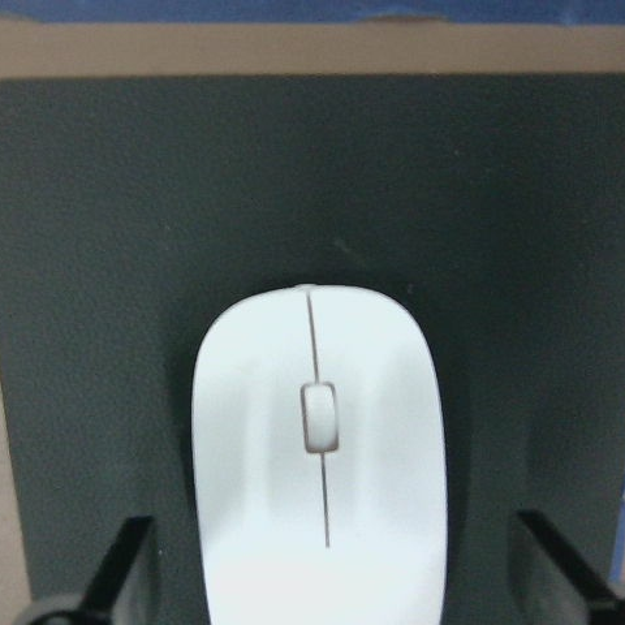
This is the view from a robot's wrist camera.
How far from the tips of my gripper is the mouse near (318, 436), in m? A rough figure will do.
0.04 metres
